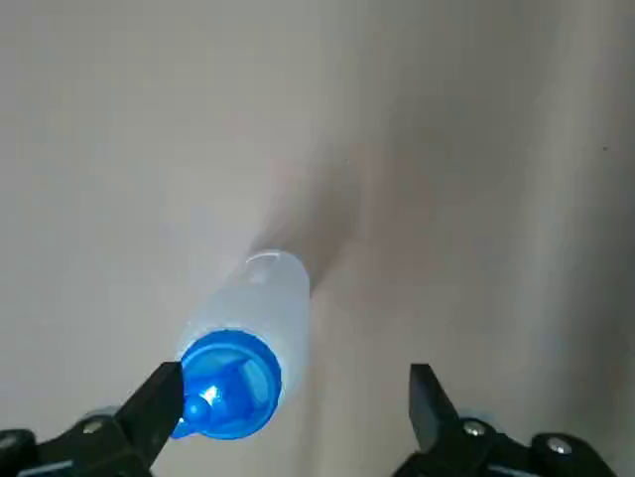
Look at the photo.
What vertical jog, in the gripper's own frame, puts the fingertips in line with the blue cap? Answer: Go 3.1 centimeters down.
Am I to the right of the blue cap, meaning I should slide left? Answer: yes
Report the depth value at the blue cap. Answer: 20.8 centimeters, roughly.
